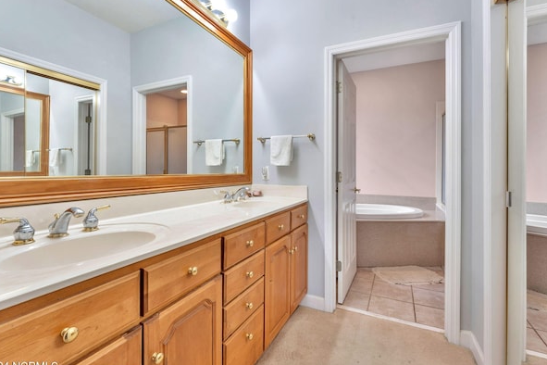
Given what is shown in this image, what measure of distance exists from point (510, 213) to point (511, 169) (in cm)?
21

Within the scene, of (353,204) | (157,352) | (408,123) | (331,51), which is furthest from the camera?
(408,123)

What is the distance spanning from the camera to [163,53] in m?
1.49

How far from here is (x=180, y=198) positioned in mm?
1597

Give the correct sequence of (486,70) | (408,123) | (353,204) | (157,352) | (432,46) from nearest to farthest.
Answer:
(157,352)
(486,70)
(353,204)
(432,46)
(408,123)

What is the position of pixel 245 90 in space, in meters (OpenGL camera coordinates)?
(-0.23, 0.76, -2.21)

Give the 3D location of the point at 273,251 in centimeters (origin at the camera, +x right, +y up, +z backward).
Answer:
(0, -39, -151)

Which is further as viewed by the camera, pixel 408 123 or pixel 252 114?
pixel 408 123

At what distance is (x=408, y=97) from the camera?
3670 millimetres

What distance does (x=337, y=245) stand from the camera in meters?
2.06

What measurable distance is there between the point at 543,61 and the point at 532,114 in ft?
0.65

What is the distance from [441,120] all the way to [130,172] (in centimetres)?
369

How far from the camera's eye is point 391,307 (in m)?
2.07

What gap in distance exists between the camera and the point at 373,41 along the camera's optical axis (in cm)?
184

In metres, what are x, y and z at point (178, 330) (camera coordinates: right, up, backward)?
(-0.31, -0.48, -0.85)

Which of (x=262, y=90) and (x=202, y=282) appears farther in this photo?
(x=262, y=90)

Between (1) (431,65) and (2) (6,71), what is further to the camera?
(1) (431,65)

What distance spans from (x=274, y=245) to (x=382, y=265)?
6.23 feet

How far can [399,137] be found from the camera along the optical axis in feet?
12.2

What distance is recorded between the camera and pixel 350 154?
7.68 ft

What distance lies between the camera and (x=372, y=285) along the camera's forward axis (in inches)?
96.4

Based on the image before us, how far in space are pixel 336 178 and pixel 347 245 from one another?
24.7 inches

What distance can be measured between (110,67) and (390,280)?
2.73 m
